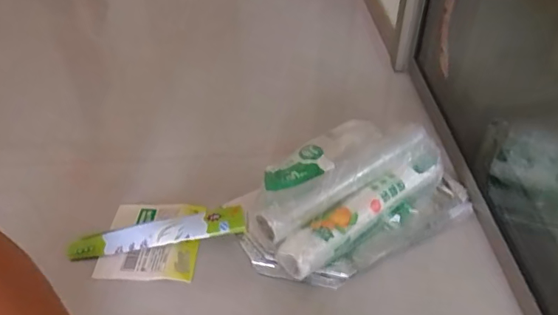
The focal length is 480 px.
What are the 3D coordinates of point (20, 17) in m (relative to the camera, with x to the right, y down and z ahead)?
(-0.952, -0.515, 1.757)

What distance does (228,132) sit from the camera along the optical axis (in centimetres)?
193.9

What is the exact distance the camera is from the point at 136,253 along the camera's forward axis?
0.679 m

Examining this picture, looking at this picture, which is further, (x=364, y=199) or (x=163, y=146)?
(x=163, y=146)

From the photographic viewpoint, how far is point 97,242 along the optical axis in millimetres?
685

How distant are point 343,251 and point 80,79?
5.542ft

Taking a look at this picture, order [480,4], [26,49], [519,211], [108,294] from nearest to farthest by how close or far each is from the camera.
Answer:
[108,294]
[519,211]
[480,4]
[26,49]

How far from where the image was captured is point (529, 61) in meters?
1.112

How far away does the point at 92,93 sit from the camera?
199.7 centimetres

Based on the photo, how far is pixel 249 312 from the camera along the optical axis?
637 millimetres

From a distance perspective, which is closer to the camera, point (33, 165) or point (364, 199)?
point (364, 199)

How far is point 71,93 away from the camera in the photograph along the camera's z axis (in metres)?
1.990

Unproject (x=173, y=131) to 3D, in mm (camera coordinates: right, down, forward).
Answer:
(-446, -110, 2009)

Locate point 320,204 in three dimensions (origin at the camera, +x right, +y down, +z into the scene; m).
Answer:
(0.057, 0.064, 0.657)

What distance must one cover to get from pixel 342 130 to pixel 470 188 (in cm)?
21.7

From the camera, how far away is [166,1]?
183.9 cm

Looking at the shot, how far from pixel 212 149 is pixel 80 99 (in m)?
0.586

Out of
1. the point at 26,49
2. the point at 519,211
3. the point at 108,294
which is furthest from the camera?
the point at 26,49

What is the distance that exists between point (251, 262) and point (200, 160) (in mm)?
1393

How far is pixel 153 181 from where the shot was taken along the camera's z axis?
6.805 feet

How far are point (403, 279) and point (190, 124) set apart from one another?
1.478m

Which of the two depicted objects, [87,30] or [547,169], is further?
[87,30]

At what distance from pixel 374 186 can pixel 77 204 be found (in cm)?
169.4
